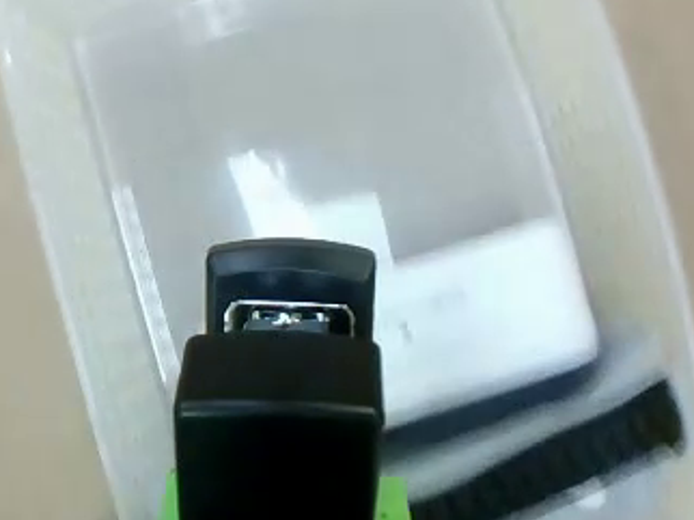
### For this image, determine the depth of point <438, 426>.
About 26.9 cm from the camera.

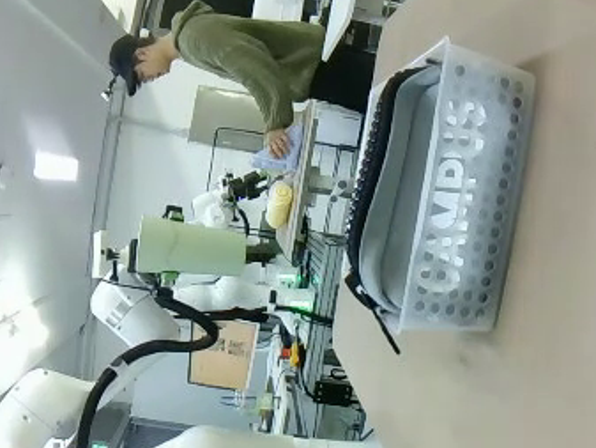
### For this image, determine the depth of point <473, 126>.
About 44.5 cm from the camera.

